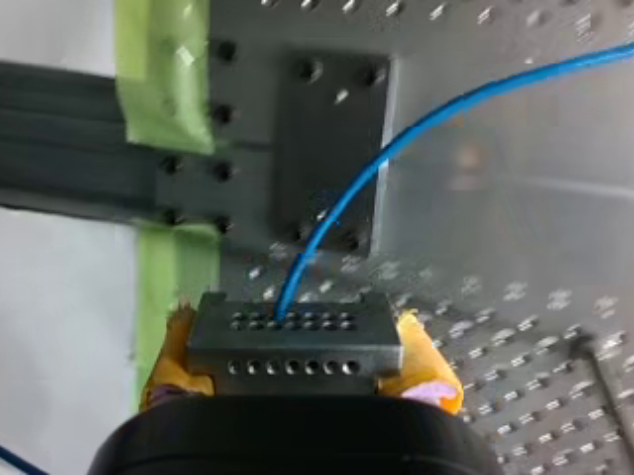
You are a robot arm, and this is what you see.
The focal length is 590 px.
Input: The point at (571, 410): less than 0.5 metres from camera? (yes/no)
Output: Yes
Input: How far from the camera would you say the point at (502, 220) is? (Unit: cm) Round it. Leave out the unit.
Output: 29
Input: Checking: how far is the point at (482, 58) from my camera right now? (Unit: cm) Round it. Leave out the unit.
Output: 27
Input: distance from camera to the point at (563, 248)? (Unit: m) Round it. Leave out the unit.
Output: 0.28
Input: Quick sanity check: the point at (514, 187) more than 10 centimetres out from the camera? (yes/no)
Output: Yes
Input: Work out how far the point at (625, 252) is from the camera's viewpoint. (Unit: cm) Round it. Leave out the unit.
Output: 28
